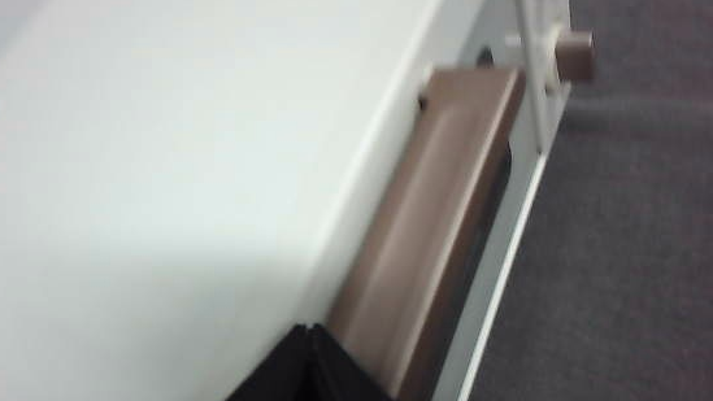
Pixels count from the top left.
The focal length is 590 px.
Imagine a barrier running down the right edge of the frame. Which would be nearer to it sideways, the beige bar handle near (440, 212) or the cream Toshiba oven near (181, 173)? the beige bar handle
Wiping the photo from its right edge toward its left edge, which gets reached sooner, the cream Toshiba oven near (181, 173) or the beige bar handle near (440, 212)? the beige bar handle
